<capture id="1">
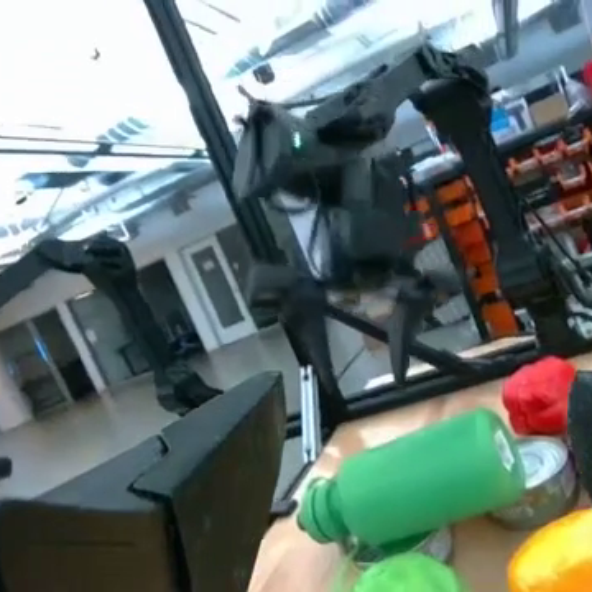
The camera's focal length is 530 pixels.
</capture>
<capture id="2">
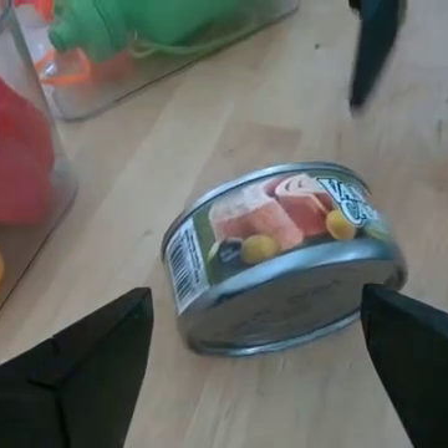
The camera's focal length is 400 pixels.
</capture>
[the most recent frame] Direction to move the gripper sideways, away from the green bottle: right.
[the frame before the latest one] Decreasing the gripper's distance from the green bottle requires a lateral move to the right.
